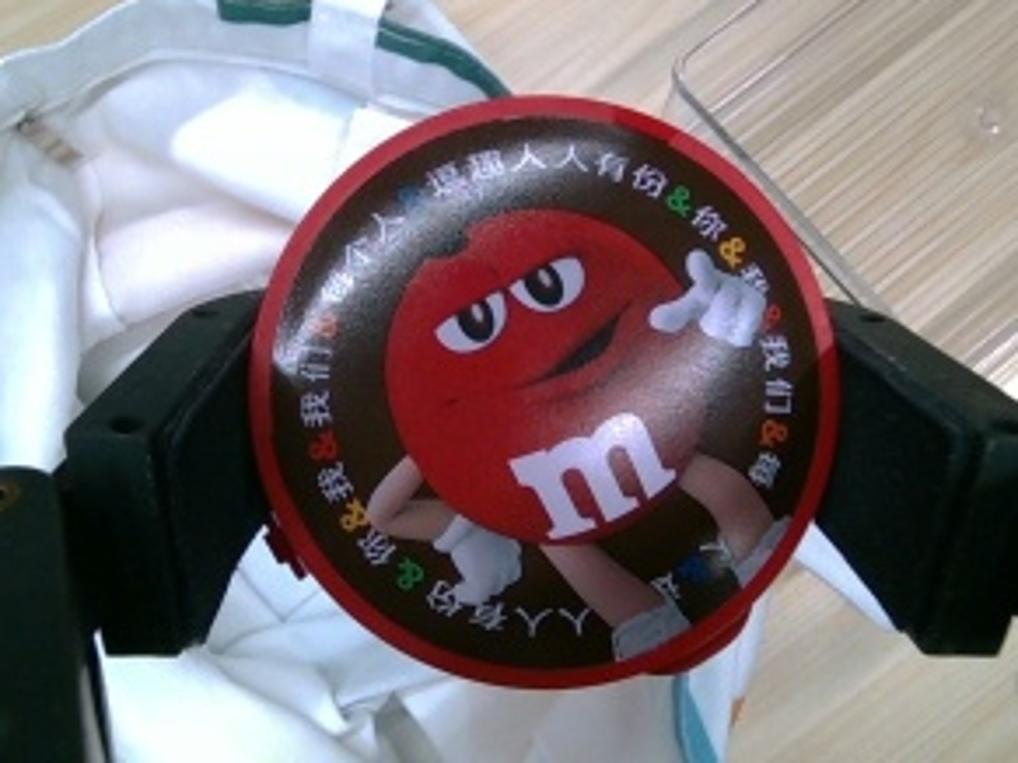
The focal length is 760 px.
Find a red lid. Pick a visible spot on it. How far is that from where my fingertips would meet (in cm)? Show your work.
Where the fingertips would meet: pixel (547, 356), depth ≈ 11.2 cm
Red lid: pixel (547, 379), depth ≈ 8.6 cm
Ahead = object depth - fingertip depth = 8.6 - 11.2 = -2.6 cm
Right of the fingertips ≈ -0.2 cm
Down from the fingertips ≈ 0.2 cm
Total distance = sqrt(ahead^2 + right^2 + down^2) = sqrt((-2.6)^2 + (-0.2)^2 + 0.2^2) = 2.6 cm
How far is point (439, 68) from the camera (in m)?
0.25
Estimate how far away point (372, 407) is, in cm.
8.6
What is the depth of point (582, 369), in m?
0.09
